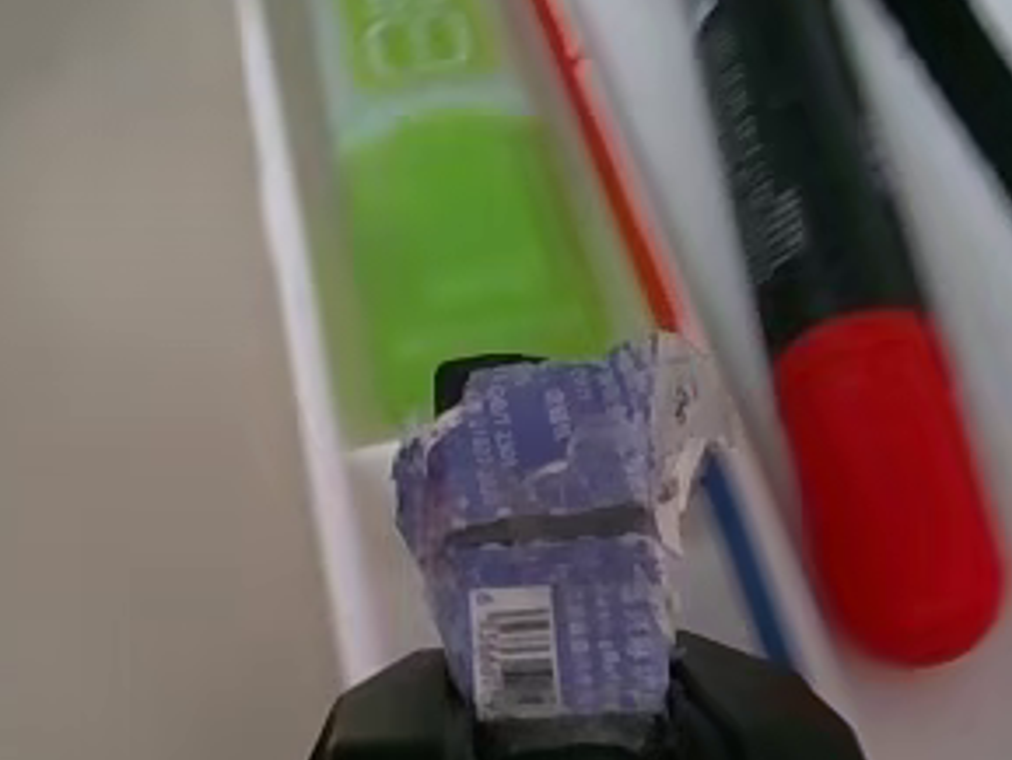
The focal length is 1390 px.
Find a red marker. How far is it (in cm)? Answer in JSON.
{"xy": [898, 513], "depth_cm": 13.3}
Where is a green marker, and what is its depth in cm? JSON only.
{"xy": [470, 264], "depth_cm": 15.5}
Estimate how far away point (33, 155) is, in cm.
19.7
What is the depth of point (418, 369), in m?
0.149
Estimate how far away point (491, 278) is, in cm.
15.3
